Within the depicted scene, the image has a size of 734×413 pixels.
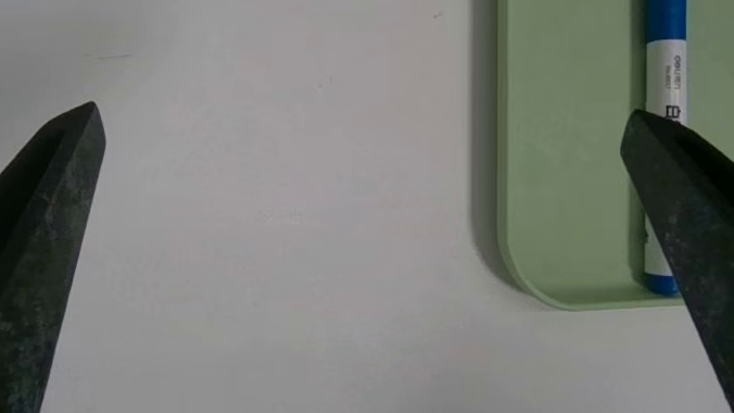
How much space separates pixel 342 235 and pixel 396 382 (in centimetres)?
6.1

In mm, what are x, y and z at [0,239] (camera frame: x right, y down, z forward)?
(-46, 4, 84)

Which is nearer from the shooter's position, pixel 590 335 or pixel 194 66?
pixel 194 66

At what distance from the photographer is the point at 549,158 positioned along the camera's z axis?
0.297 meters

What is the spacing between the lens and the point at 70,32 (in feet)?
0.753

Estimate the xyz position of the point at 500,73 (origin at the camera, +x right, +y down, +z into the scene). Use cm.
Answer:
(5.3, -5.4, 28.3)

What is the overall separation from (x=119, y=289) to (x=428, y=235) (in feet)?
0.389

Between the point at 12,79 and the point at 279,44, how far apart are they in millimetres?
94

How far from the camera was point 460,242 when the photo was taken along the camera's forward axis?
28.6cm

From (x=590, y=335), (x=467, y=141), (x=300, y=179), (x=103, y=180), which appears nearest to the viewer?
(x=103, y=180)

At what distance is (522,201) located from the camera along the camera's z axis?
0.960ft

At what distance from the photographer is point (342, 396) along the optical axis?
0.889 feet

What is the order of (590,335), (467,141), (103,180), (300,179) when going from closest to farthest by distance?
(103,180) → (300,179) → (467,141) → (590,335)

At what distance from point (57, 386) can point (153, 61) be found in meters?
0.116

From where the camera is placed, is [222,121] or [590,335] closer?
[222,121]

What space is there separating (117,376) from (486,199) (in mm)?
156

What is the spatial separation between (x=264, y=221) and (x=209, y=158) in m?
0.031

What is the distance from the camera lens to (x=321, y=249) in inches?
10.46

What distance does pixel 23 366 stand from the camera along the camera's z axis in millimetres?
84

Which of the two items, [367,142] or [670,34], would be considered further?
[670,34]

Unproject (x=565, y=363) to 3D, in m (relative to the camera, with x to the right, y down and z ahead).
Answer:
(0.082, 0.065, 0.306)

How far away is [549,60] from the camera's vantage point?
0.971ft

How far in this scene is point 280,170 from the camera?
258 mm
